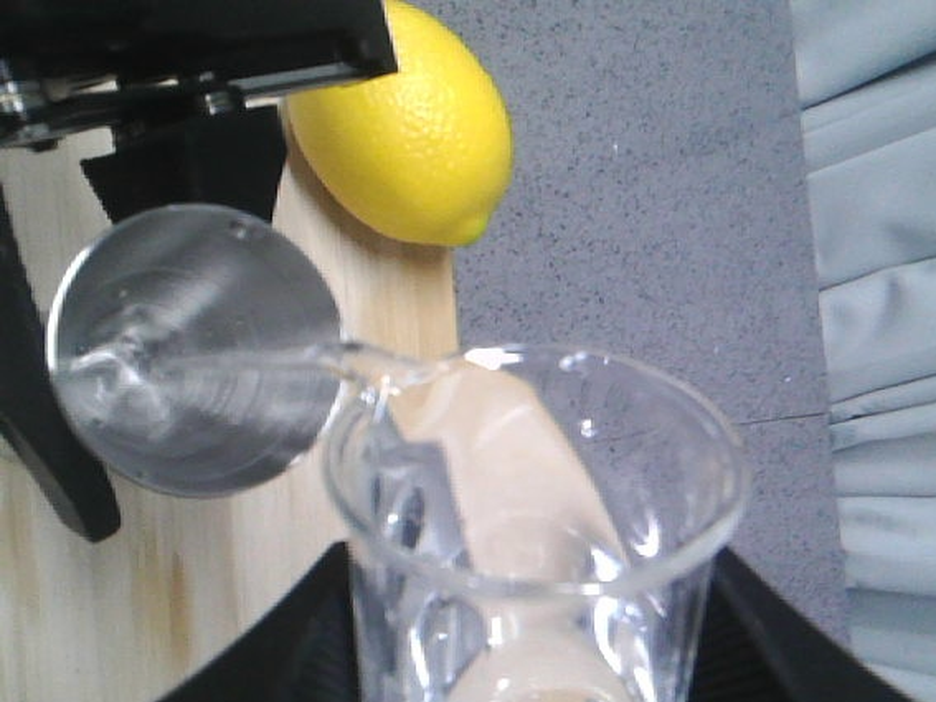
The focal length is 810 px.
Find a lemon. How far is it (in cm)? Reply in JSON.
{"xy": [408, 147], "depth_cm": 24.6}
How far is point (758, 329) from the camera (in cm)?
50.2
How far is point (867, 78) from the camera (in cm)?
53.1
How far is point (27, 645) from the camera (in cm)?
22.0
